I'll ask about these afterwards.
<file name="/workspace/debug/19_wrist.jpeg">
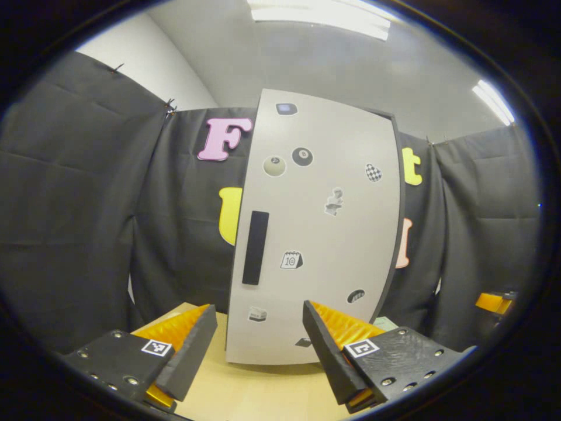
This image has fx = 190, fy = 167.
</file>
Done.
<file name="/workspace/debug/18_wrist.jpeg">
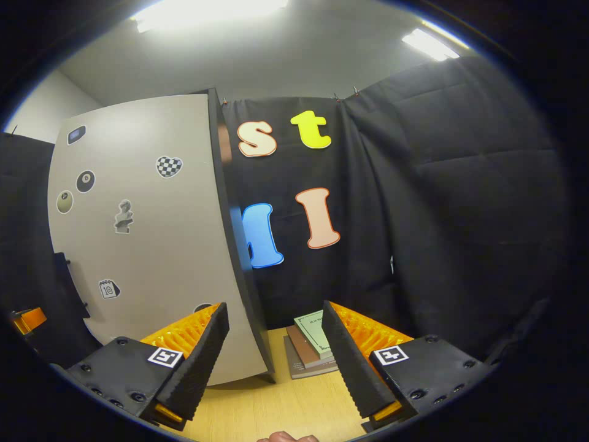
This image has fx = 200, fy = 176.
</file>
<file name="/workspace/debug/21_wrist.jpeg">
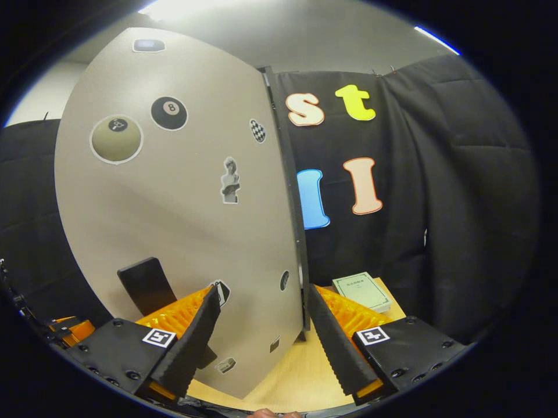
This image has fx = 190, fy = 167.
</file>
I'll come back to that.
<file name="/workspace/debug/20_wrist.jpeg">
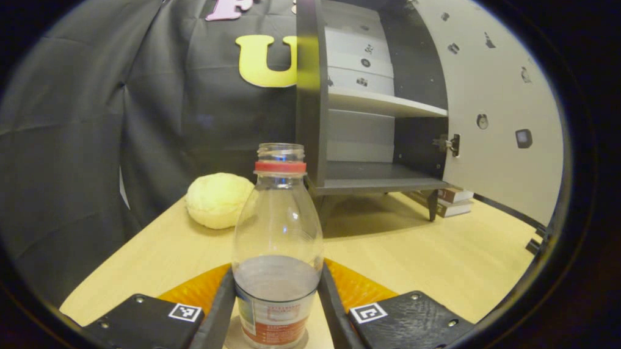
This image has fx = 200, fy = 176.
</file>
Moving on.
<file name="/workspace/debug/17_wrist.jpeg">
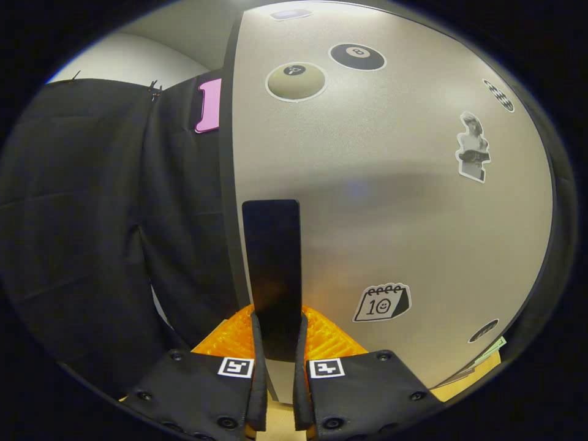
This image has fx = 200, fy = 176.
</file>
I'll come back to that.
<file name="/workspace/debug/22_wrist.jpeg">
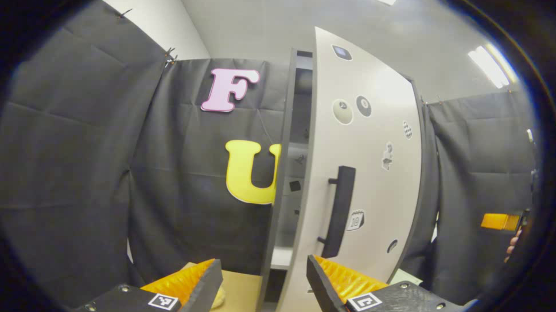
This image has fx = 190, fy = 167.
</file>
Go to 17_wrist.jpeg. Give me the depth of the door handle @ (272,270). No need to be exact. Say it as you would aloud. nine centimetres
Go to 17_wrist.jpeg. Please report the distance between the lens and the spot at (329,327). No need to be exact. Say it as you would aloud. nine centimetres
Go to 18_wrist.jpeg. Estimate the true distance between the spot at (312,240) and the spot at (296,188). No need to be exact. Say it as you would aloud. twenty-eight centimetres
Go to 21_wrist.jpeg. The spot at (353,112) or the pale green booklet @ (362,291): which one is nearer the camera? the pale green booklet @ (362,291)
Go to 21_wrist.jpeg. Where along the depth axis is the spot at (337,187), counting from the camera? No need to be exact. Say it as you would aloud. eighty-four centimetres
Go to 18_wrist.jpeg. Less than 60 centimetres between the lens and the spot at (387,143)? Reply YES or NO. NO
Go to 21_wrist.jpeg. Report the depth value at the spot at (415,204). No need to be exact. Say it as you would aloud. seventy-five centimetres
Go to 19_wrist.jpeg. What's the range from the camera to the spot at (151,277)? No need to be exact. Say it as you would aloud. eighty-one centimetres
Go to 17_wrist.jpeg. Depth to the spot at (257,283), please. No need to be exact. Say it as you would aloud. nine centimetres
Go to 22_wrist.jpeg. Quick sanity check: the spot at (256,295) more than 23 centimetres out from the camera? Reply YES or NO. YES
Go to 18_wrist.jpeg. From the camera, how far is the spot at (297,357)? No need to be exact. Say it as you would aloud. fifty-two centimetres
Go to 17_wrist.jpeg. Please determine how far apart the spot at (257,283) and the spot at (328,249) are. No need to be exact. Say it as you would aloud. five centimetres
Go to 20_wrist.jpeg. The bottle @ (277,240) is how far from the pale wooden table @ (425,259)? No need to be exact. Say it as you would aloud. forty centimetres
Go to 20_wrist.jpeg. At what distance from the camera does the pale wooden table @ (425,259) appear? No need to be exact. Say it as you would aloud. thirty-three centimetres
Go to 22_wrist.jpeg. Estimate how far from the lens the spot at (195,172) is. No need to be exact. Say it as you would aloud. eighty-one centimetres
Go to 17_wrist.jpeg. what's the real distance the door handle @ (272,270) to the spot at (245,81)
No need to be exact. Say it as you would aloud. fifteen centimetres
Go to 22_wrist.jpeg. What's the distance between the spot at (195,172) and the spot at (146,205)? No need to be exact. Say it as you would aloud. thirty-four centimetres
